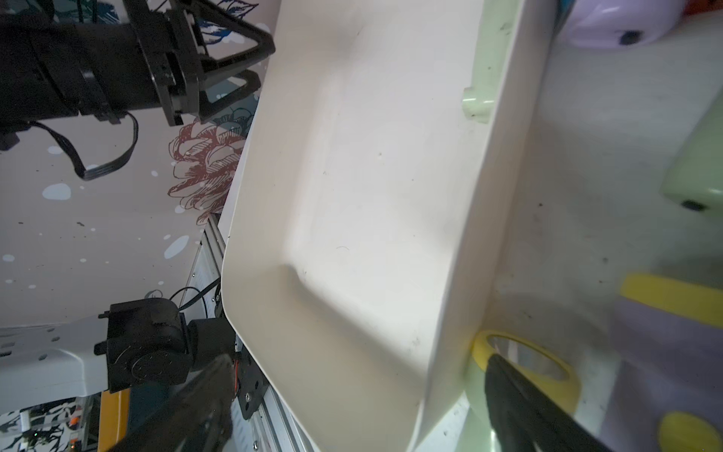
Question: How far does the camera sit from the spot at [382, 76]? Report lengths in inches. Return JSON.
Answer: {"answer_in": 9.8}

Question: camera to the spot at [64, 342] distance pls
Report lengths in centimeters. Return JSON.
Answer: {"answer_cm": 26.1}

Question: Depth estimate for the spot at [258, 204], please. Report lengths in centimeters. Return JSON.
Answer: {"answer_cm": 29.0}

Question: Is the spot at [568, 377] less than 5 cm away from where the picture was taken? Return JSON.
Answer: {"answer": false}

